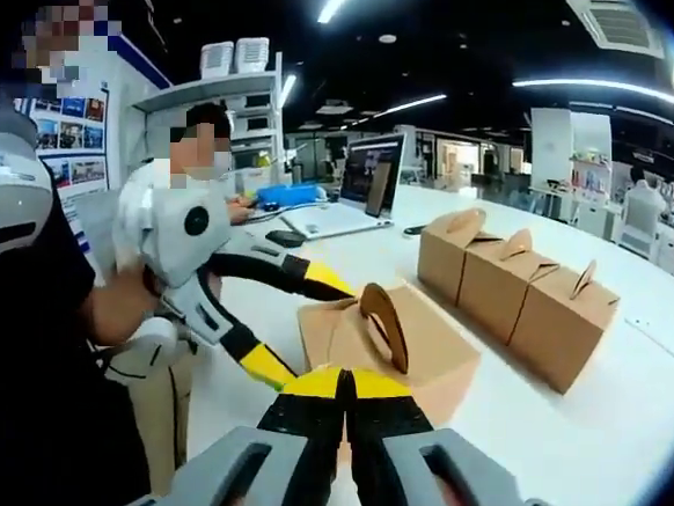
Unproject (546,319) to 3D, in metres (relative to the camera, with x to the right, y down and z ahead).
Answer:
(0.195, 0.062, 0.160)

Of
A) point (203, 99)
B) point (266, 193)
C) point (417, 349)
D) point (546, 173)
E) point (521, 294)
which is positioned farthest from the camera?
point (546, 173)

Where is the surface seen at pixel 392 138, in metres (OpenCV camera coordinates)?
(0.158, -0.335, 0.645)

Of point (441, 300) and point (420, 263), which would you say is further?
point (420, 263)

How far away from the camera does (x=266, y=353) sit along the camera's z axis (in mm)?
150

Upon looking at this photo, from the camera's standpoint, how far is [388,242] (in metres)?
0.544

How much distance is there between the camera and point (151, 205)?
0.427ft

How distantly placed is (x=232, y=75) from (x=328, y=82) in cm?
292.8

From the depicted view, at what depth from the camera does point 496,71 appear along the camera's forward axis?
7.740ft

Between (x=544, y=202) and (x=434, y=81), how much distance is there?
2896 mm

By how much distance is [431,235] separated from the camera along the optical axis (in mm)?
332

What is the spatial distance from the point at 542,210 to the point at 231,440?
4.794m

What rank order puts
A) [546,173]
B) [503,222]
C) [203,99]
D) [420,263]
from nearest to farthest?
[420,263] → [503,222] → [203,99] → [546,173]

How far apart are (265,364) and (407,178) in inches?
218.88

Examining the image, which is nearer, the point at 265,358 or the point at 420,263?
the point at 265,358

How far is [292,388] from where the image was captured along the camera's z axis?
0.277ft

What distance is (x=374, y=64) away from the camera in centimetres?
301.8

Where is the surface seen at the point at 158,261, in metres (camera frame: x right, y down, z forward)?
(-0.126, 0.005, 0.139)

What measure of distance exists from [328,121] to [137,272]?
5.966 m

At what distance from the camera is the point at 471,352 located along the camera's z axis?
119 mm

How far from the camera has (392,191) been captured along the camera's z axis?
64.2cm

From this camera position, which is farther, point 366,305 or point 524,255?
point 524,255

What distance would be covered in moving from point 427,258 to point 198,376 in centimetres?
34.1
